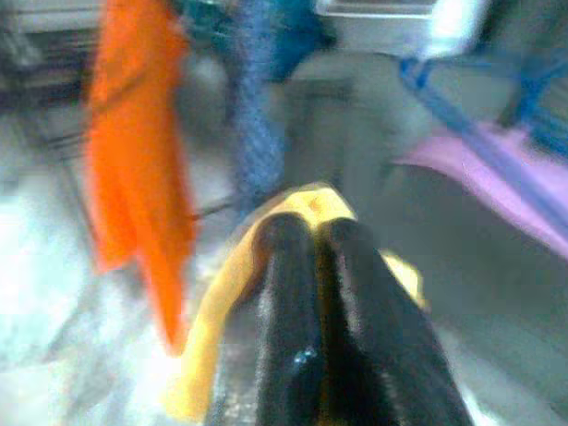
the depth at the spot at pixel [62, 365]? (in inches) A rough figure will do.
Roughly 31 inches from the viewpoint.
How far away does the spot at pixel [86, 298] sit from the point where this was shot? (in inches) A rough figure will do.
Close to 36 inches.
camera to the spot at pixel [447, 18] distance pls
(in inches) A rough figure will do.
It's roughly 39 inches from the lens.
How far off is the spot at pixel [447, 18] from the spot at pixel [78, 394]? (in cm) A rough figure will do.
Just about 125 centimeters.
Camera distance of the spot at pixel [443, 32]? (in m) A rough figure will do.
0.97 meters or so.
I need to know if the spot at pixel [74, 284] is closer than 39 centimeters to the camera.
Nope
